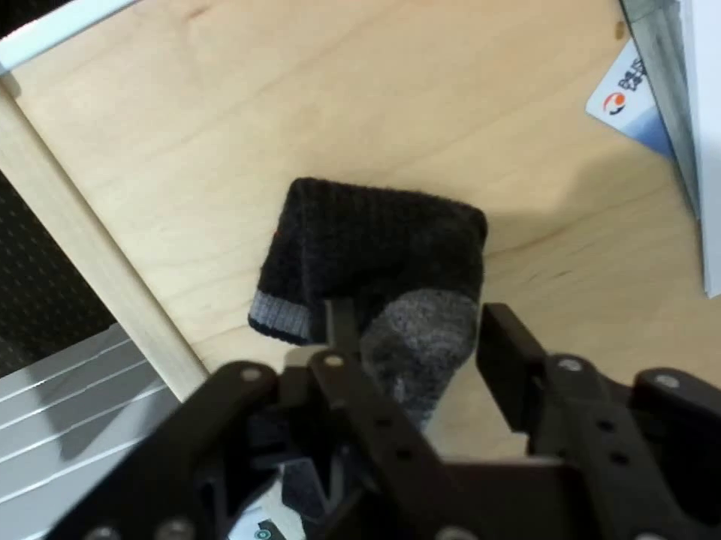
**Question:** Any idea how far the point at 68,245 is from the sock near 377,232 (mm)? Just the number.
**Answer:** 129

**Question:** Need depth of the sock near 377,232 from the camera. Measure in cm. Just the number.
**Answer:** 18.1

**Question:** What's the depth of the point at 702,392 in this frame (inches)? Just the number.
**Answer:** 4.7

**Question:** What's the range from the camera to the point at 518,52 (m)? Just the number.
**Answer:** 0.214

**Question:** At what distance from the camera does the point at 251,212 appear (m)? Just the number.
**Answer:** 0.225

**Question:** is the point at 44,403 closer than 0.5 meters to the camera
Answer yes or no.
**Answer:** no

